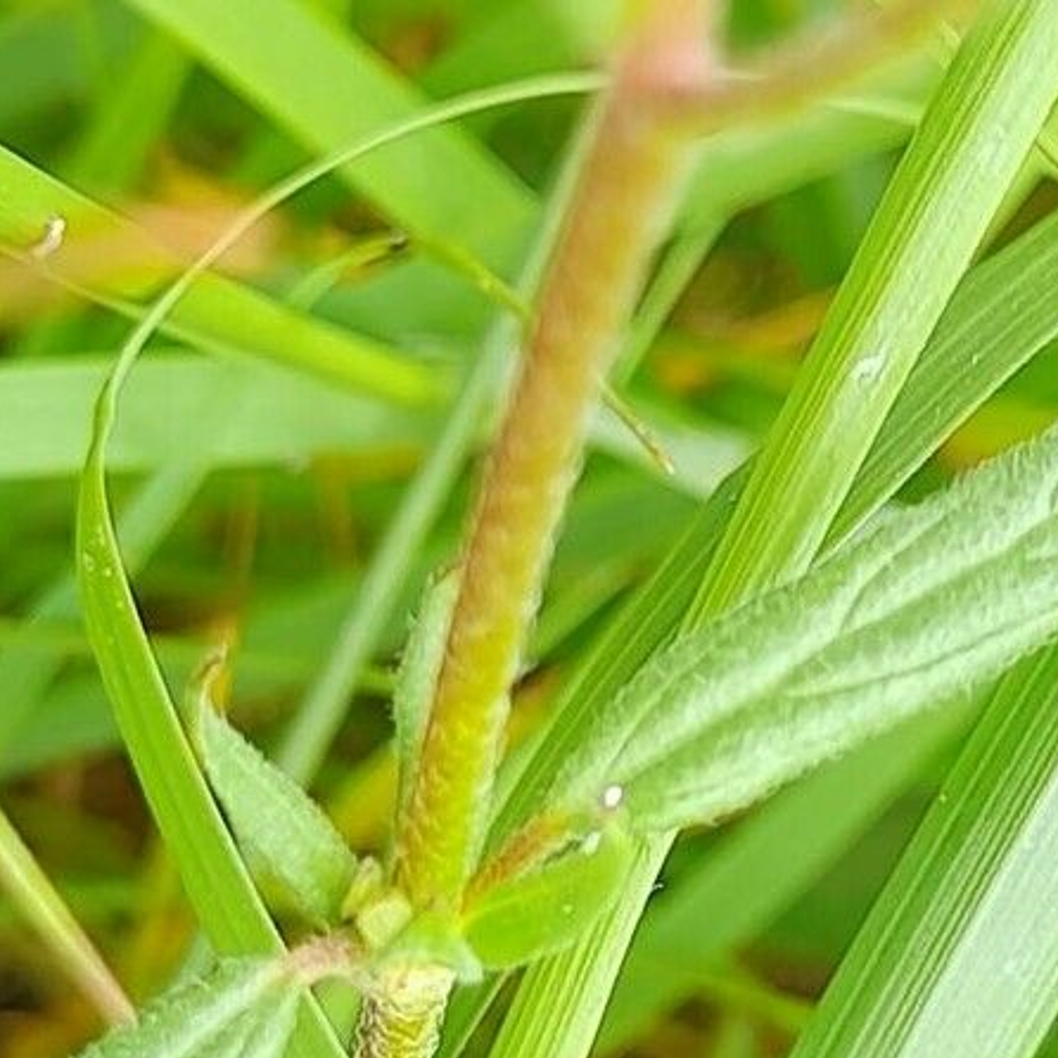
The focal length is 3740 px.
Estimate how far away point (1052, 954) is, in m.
0.162
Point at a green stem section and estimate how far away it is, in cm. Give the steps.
Pixel: (542, 456)
Opposite edges: (413, 897), (663, 8)
Size in the image = sqrt((663 - 413)**2 + (897 - 8)**2) = 923 px
Physical size ~ 2.6 cm
Distance from the camera = focal length * physical size / size in the image = 3740 * 2.6 / 923 = 10.5 cm
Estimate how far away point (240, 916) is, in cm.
15.6
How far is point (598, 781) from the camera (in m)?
0.130
